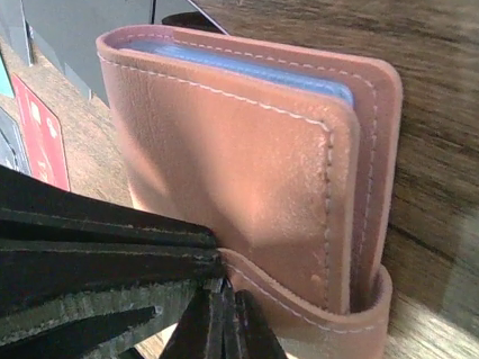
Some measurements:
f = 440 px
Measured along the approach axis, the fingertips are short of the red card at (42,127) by 141 mm.
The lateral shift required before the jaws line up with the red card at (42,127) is 95 mm left.
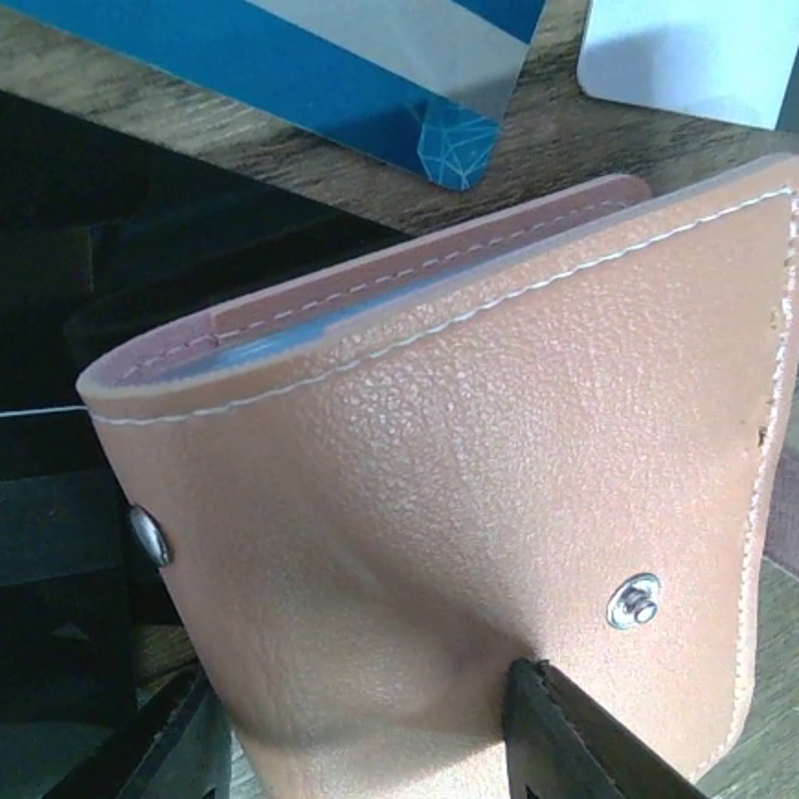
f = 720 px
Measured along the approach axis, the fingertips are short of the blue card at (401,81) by 13 mm.
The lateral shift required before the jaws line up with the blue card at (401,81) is 3 mm right.
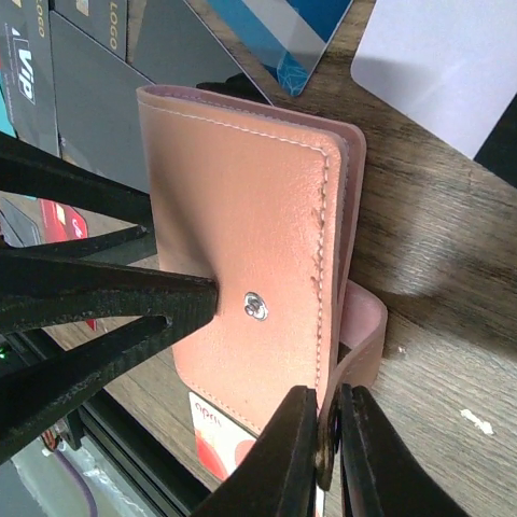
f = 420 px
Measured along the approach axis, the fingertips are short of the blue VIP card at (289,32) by 45 mm.
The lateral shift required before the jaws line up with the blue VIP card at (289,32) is 10 mm left.
